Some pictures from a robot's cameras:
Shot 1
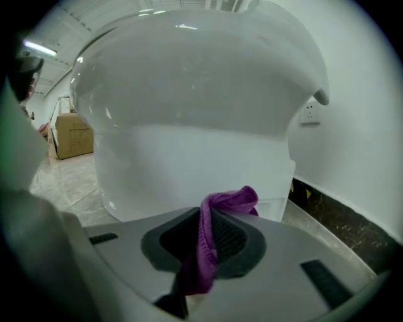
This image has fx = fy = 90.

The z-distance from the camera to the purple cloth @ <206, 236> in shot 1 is 81 mm.
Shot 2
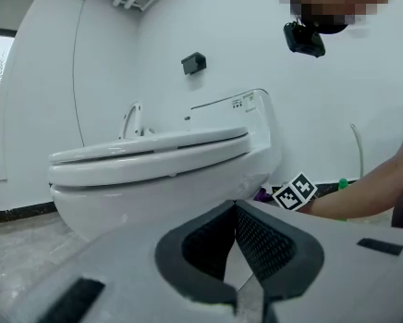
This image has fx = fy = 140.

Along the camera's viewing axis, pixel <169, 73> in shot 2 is 1180 mm out.
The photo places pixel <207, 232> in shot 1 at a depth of 84 mm.
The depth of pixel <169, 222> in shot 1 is 63 mm.
